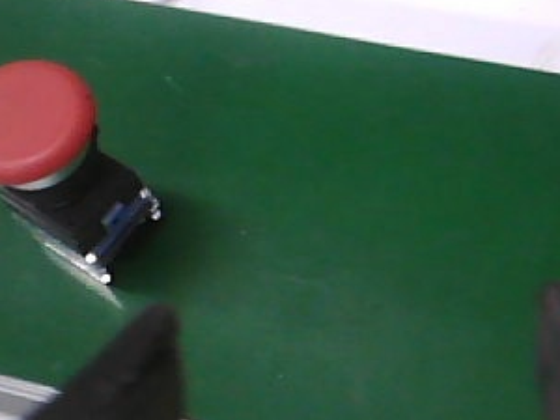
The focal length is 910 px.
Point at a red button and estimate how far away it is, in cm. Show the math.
Pixel: (25, 118)
Edges: (22, 62), (22, 183)
Span in the image = 183 - 62 = 121 px
Real span ~ 3.3 cm
Distance = focal length * real span / span in the image = 910 * 3.3 / 121 = 24.8 cm
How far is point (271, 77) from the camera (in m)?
0.337
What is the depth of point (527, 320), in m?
0.289
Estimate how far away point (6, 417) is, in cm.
33.4
